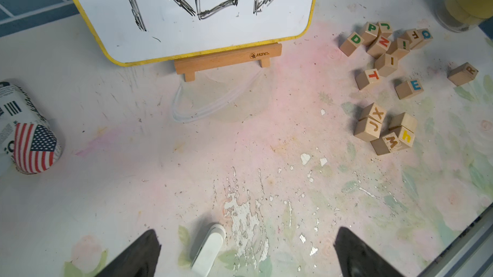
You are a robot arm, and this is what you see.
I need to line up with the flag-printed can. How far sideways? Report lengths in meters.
Left: 0.317 m.
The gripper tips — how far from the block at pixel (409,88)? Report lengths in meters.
0.448 m.
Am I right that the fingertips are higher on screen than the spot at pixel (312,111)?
No.
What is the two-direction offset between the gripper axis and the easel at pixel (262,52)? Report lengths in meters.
Right: 0.028 m / up: 0.053 m.
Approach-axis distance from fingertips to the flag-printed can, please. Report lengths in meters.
0.173 m.
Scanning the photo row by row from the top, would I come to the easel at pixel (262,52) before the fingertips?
Yes.
